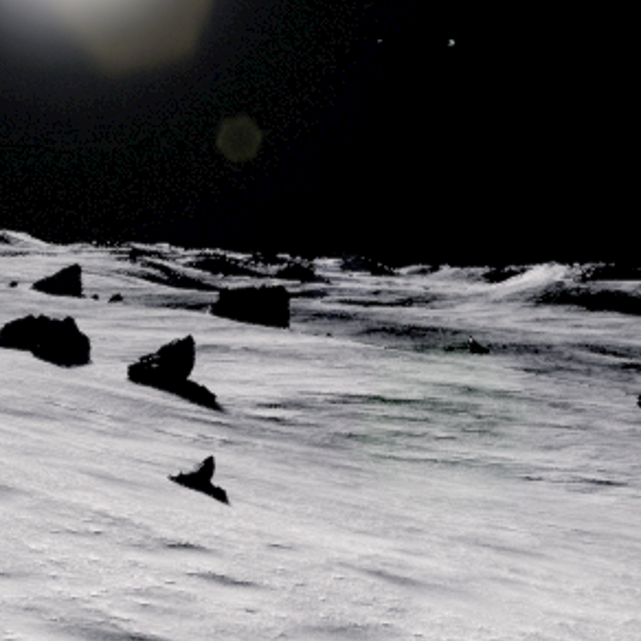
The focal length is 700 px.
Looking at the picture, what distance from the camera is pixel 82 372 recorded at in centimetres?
2939

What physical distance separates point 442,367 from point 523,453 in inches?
1153

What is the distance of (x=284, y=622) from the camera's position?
17.6 ft

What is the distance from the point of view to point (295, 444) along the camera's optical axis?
19.7 m

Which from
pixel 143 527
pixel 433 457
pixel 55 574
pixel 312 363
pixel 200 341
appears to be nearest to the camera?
pixel 55 574

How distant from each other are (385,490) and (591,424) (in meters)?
20.2

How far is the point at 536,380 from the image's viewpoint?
2040 inches

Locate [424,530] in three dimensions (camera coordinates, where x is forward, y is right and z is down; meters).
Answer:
(11.98, 1.60, 3.22)

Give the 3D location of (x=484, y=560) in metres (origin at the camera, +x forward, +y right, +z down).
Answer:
(10.51, 2.20, 3.21)

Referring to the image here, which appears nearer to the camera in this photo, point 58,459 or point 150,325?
point 58,459

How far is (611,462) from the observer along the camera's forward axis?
24.6 metres

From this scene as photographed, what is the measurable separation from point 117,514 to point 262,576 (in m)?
2.02

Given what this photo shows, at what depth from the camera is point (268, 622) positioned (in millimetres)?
5275

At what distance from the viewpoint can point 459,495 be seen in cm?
1653

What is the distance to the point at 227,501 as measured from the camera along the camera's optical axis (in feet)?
34.3

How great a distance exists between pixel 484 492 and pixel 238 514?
360 inches

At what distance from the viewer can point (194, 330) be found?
73.3 m

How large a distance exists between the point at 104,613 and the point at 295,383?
104 ft

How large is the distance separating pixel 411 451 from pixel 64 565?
17515 mm

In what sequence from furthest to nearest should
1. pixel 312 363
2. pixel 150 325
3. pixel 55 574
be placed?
pixel 150 325
pixel 312 363
pixel 55 574

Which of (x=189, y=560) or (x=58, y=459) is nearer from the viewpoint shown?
(x=189, y=560)

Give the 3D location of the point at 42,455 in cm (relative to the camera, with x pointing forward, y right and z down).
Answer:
(1022, -397, 186)
